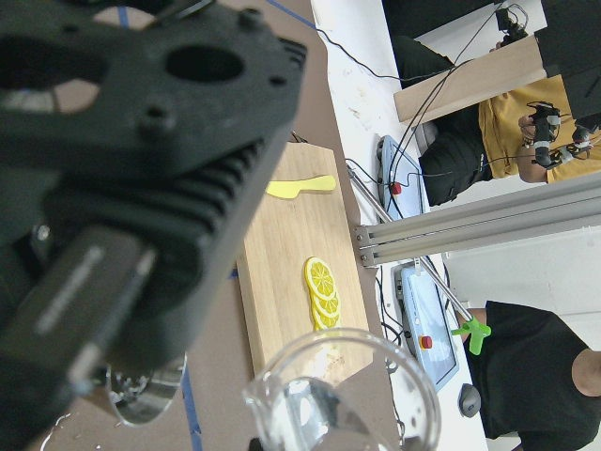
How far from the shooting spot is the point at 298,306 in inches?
20.68

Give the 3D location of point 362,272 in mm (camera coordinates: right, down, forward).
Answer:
(95, 77, 686)

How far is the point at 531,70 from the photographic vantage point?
3.664 feet

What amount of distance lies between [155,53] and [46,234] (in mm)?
56

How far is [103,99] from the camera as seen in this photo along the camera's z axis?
0.07 m

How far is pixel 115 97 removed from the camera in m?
0.07

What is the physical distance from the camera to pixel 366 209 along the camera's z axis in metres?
1.00

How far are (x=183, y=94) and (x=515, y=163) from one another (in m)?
1.74

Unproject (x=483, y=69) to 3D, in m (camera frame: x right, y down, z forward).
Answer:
(0.493, -0.421, 1.179)

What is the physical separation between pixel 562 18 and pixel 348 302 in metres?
0.94

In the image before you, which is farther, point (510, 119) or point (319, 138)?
point (510, 119)

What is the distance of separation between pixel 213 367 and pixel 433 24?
2399 mm

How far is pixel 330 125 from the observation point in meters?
0.73

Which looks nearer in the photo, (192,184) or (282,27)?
(192,184)

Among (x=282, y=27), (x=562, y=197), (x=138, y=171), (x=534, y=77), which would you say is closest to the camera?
(x=138, y=171)

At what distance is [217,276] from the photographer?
0.260 feet

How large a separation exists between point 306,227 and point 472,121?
48.94 inches

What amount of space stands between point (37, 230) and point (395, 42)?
1543 mm

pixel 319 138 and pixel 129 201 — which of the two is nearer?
pixel 129 201

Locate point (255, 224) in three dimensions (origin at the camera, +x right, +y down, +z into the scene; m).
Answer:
(-0.053, 0.000, 0.499)

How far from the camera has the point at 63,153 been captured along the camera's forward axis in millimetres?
67

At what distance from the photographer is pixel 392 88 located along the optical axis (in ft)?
4.34

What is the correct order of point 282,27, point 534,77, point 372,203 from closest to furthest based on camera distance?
point 282,27
point 372,203
point 534,77
